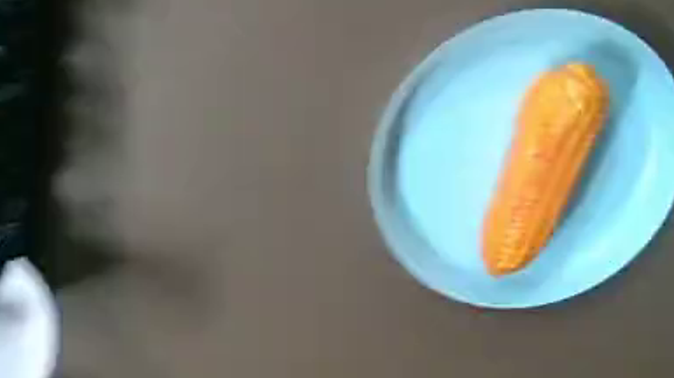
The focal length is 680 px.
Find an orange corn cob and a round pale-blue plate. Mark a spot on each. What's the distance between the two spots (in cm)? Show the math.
Orange corn cob: pixel (561, 119), depth ≈ 36.2 cm
Round pale-blue plate: pixel (443, 137), depth ≈ 41.0 cm
Offset in the image plane ≈ 5.1 cm
Depth offset = 41.0 − 36.2 = 4.8 cm
Total distance = √(offset in the image plane² + depth offset²) = √(5.1² + 4.8²) = 7.0 cm
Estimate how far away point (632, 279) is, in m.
0.446
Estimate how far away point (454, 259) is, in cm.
43.7
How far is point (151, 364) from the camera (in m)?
0.472
